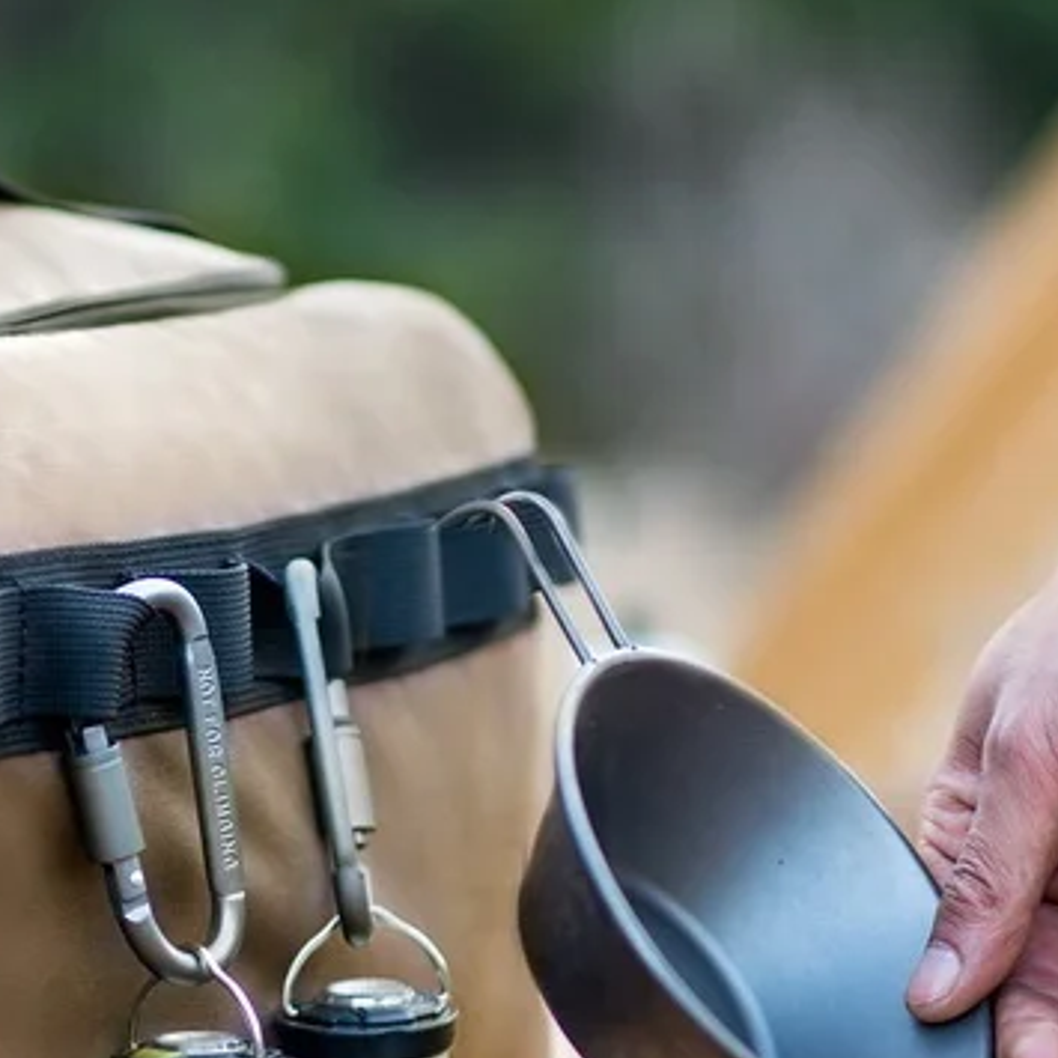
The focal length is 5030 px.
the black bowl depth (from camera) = 1.043 meters.
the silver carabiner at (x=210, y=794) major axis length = 0.079 meters.
